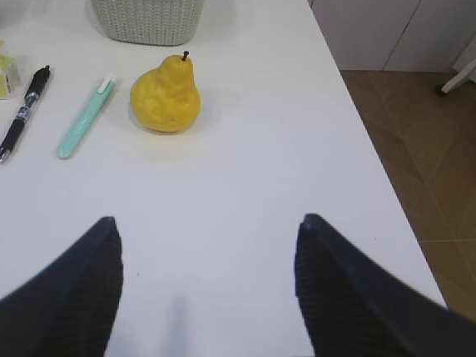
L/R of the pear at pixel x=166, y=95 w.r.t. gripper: left
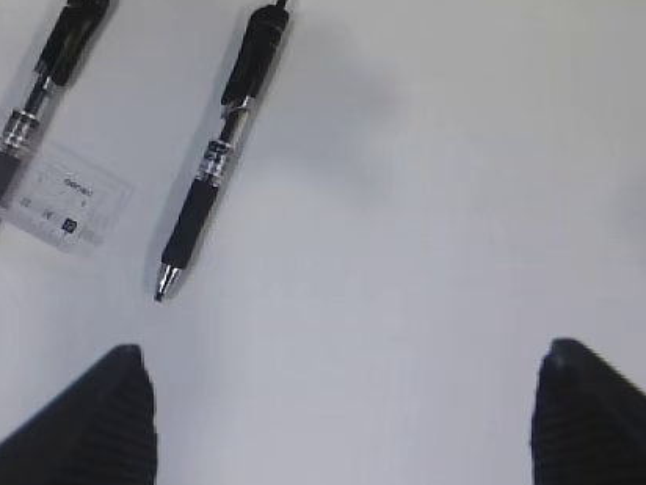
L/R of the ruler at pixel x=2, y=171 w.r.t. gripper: left
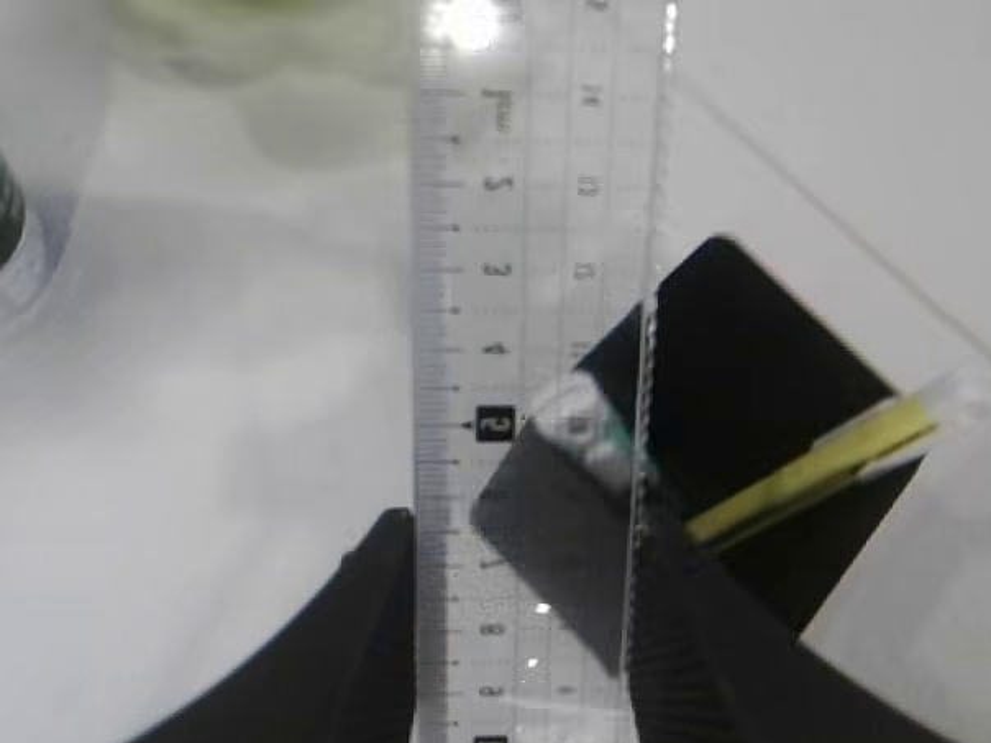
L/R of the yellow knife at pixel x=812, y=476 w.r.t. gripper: right
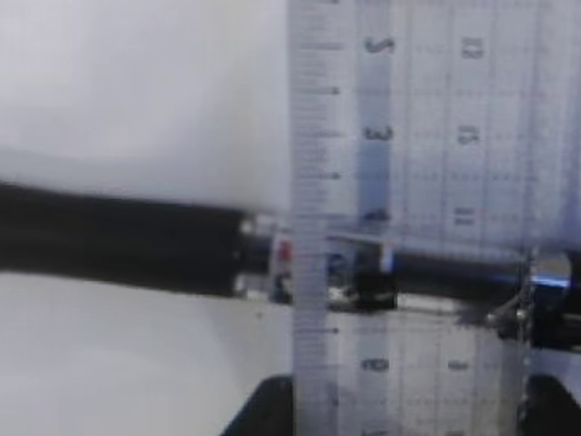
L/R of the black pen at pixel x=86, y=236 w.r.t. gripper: left
